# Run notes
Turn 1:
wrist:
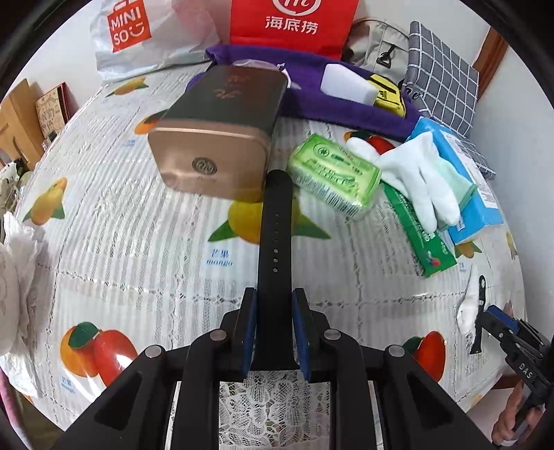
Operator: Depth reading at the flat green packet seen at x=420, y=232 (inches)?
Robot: The flat green packet seen at x=420, y=232 sits about 6.7 in away.
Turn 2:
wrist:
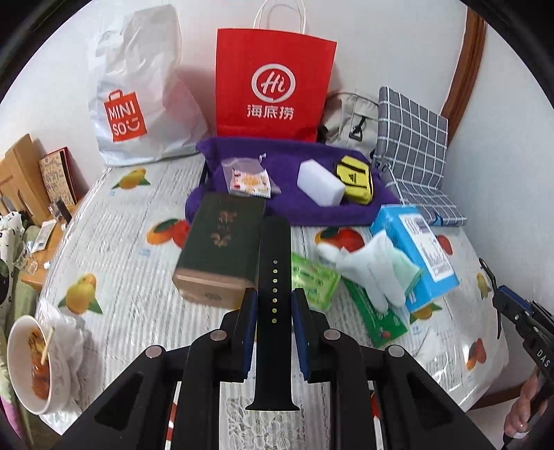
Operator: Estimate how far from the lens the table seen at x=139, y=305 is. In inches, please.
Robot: Roughly 8.3 in from the viewpoint.
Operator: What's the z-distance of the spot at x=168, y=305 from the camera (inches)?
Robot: It's about 8.6 in away.
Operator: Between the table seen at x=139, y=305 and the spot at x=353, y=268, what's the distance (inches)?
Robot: I get 10.5 in.
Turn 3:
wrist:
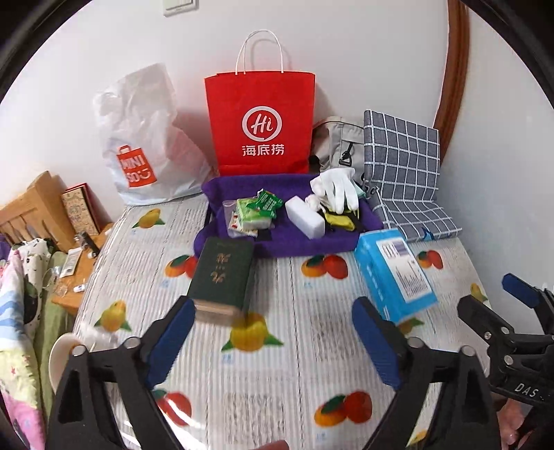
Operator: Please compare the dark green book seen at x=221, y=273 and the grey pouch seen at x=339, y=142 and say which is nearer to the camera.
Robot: The nearer one is the dark green book.
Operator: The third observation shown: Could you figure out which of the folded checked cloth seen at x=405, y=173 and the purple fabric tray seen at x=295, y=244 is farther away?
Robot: I'd go with the folded checked cloth.
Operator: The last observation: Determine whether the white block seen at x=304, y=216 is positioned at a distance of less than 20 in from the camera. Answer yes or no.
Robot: Yes.
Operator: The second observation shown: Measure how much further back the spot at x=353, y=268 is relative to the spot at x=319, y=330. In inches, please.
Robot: It's 6.7 in deeper.
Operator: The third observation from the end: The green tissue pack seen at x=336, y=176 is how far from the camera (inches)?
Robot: It's roughly 6.1 in from the lens.
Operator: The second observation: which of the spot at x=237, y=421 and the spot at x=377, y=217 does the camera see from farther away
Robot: The spot at x=377, y=217 lies farther out.
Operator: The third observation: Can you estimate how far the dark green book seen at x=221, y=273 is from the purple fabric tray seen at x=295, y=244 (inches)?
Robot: Estimated: 5.3 in.
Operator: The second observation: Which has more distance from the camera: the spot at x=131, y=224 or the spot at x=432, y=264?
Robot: The spot at x=131, y=224 is farther.
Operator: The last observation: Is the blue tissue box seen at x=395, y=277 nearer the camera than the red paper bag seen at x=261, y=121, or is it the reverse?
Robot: It's the blue tissue box.
